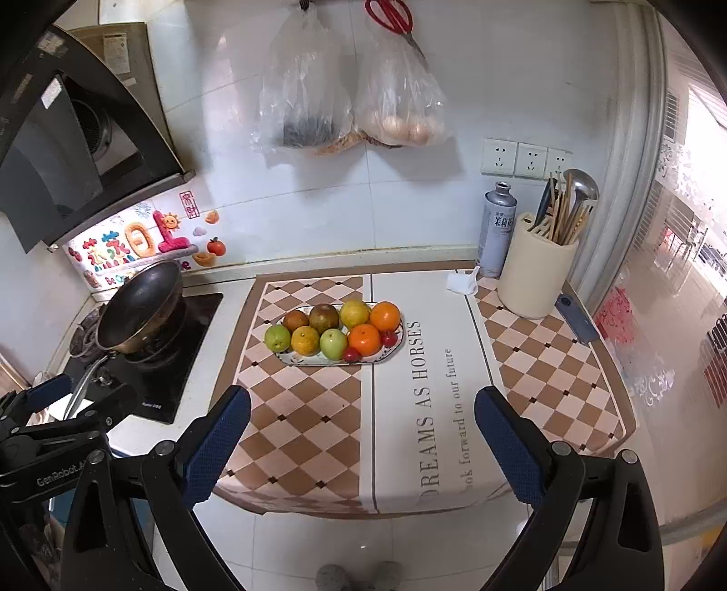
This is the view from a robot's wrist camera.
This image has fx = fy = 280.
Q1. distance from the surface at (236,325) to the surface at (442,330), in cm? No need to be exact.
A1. 48 centimetres

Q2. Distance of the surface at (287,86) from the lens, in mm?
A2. 345 millimetres

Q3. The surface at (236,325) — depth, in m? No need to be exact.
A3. 0.65 metres

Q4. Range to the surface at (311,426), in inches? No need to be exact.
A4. 18 inches

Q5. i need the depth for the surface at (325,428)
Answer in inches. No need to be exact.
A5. 18 inches

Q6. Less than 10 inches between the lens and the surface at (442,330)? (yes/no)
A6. no

